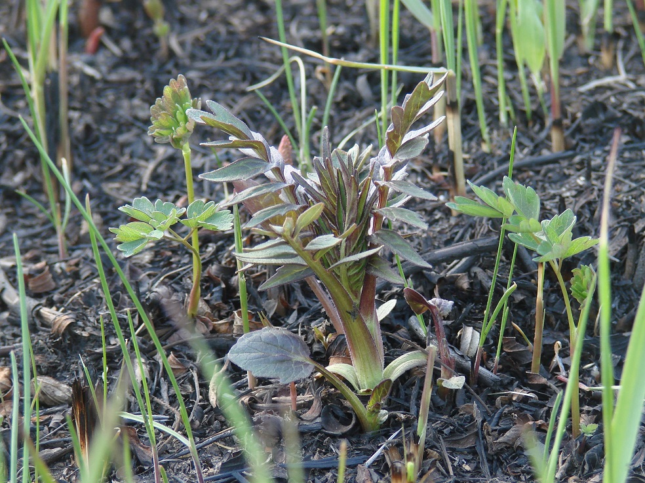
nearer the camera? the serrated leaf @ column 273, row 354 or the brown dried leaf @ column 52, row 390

serrated leaf

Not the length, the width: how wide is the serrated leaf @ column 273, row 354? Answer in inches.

0.9

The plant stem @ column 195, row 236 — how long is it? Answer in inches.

3.5

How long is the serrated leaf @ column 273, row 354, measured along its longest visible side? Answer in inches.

1.4

